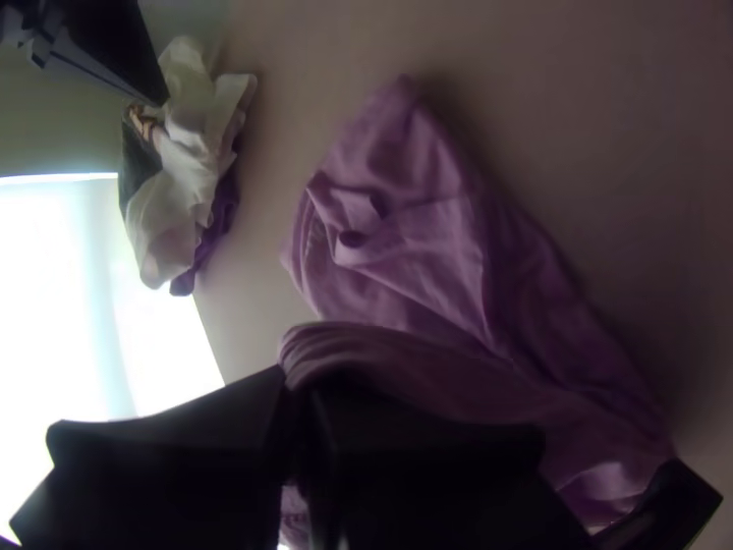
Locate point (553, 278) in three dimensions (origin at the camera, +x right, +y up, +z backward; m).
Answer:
(0.099, -0.001, -0.166)

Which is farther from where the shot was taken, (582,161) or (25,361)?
(25,361)

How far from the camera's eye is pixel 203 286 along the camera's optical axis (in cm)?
50.4

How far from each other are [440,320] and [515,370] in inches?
2.07

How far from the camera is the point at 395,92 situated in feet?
0.680

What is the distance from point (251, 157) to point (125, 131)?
243 mm

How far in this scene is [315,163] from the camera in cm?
29.6

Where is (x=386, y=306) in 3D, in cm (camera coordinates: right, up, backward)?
(1.3, -1.9, -22.0)

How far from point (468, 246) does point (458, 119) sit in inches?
3.24

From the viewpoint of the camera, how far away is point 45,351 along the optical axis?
1.395 feet

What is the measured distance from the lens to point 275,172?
34.0 cm

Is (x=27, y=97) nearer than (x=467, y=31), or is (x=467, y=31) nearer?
(x=467, y=31)

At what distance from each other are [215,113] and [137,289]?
468 millimetres

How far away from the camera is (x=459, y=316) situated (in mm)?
183

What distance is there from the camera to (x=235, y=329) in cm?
42.9

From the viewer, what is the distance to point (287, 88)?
1.034 feet

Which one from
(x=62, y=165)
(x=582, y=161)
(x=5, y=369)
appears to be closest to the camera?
(x=582, y=161)

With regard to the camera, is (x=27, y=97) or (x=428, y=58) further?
(x=27, y=97)

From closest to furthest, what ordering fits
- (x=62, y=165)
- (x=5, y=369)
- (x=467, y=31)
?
1. (x=467, y=31)
2. (x=5, y=369)
3. (x=62, y=165)

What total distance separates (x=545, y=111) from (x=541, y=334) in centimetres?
11.7

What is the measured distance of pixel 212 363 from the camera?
50.7cm

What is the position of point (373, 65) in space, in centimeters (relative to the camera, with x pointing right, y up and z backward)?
(1.2, 16.0, -23.8)

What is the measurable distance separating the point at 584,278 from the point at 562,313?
0.022m
